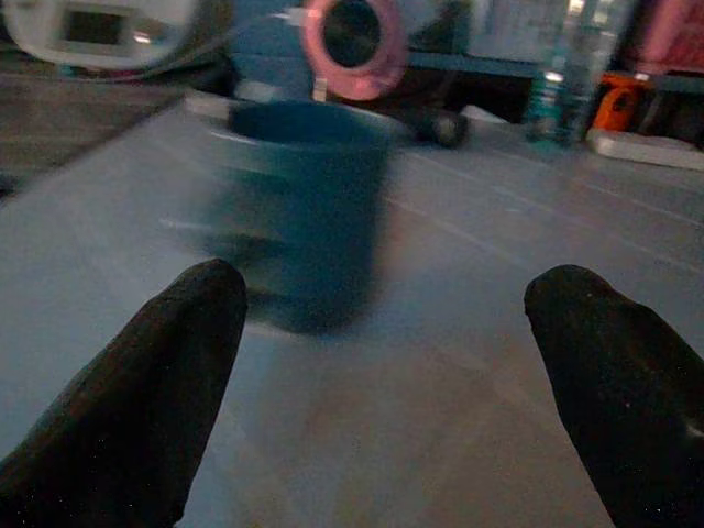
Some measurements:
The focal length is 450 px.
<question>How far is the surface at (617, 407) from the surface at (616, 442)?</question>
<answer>About 0.6 cm</answer>
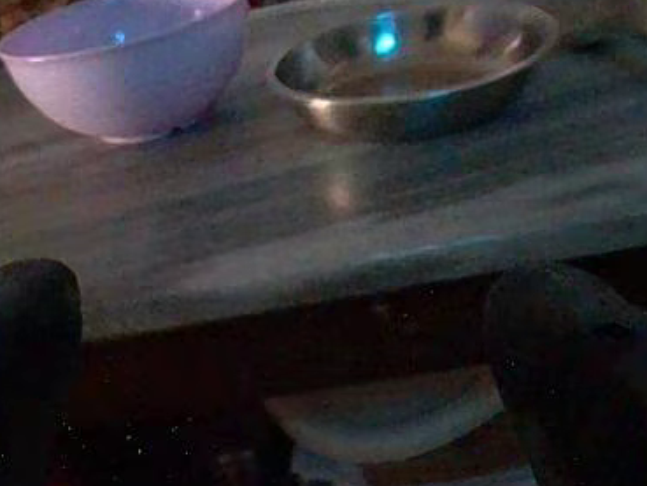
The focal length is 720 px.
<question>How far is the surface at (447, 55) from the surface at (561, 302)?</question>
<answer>About 34.7 cm</answer>
